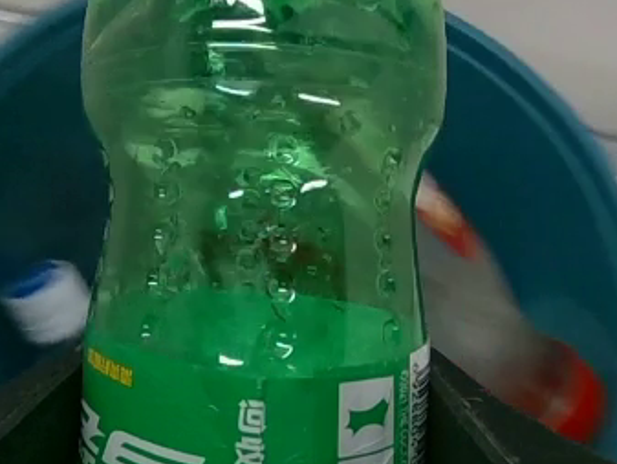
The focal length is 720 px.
Q1. What is the distance between the camera and the red cap near (570, 391)?
A1. 0.244m

Q2. Give the 3D distance separating the spot at pixel (319, 114) and the red cap near (570, 391).
A2. 0.168m

Q3. distance from the green plastic bottle near (260, 292) to the white cap near (44, 303)?
A3. 0.204m

Q4. Verify: the spot at pixel (156, 112) has smaller depth from the camera than the white cap near (44, 303).
A4. Yes

Q5. I need to know which of the green plastic bottle near (260, 292) and the teal-blue bin near (606, 272) is farther from the camera.
A5. The teal-blue bin

Q6. For my depth test, please say which of the spot at pixel (612, 288) and the spot at pixel (319, 114) is the farther object.
A6. The spot at pixel (612, 288)

Q7. Give an estimate of the distance between the teal-blue bin near (606, 272) and the spot at pixel (403, 167).
A7. 0.156m

Q8. Distance of the spot at pixel (187, 246) from the lens?
A8. 0.113m

